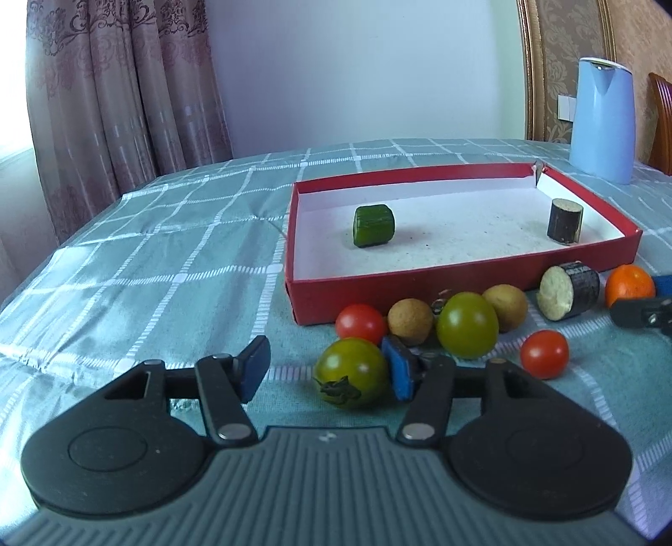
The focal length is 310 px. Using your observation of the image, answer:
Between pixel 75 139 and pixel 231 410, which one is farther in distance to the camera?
pixel 75 139

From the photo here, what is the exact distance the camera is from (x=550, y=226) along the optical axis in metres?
0.24

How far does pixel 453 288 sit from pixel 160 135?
1065mm

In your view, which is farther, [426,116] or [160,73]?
[426,116]

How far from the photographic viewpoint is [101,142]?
68.0 centimetres

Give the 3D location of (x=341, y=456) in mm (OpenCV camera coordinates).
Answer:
(3, 38, 54)

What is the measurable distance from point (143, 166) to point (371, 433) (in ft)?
3.36

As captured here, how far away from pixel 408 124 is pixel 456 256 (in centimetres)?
101.5

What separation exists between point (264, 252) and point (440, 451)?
243 millimetres

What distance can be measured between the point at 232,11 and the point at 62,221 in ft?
3.44

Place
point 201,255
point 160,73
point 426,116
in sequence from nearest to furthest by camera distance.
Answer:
point 201,255, point 160,73, point 426,116

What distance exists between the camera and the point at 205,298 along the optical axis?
227 mm

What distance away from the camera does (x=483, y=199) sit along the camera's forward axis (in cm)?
31.9

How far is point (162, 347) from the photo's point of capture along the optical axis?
183mm

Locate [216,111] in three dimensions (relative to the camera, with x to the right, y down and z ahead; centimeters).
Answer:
(-49.1, -67.8, 119.7)

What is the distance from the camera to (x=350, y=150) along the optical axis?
582 millimetres

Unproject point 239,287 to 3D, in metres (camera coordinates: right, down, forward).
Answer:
(-0.068, 0.017, 0.234)

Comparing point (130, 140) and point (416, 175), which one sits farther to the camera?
point (130, 140)

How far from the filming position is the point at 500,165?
0.33m

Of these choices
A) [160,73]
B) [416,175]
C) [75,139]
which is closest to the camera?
[416,175]

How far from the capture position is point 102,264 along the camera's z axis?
30.2 cm

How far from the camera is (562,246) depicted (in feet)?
0.75

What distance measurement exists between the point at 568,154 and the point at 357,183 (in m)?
0.57
